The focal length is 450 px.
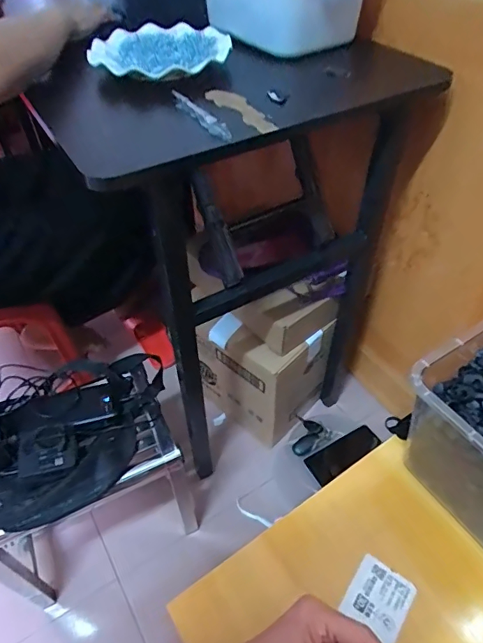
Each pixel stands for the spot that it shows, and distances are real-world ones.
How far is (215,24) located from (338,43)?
0.19m

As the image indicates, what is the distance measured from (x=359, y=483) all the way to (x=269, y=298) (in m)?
0.46

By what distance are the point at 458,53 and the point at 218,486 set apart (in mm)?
907

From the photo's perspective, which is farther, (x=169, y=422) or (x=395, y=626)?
(x=169, y=422)

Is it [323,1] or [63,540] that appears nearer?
[323,1]

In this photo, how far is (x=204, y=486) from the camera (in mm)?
1017

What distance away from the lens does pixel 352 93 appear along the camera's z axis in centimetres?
56.4

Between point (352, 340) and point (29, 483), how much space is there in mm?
707

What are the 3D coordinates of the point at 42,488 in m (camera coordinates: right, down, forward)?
(-0.285, 0.240, 0.651)

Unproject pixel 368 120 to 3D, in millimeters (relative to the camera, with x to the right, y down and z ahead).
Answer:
(166, -262, 591)

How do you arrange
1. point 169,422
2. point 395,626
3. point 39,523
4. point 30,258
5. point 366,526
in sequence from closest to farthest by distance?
point 395,626, point 366,526, point 39,523, point 30,258, point 169,422

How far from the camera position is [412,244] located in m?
0.81

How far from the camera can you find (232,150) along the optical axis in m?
0.48

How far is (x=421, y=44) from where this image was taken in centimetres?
65.1

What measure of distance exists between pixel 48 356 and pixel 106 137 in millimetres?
591

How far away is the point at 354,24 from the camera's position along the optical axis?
0.68 meters

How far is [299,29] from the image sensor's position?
25.04 inches

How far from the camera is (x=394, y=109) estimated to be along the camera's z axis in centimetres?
58.7

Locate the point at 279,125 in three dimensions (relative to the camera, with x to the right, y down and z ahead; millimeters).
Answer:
(41, -213, 492)

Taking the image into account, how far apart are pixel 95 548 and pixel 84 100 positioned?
0.83m

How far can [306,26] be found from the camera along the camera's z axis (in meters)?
0.63

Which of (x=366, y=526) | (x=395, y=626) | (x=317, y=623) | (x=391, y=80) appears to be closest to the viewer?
(x=317, y=623)

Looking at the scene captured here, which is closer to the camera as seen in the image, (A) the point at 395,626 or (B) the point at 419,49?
(A) the point at 395,626
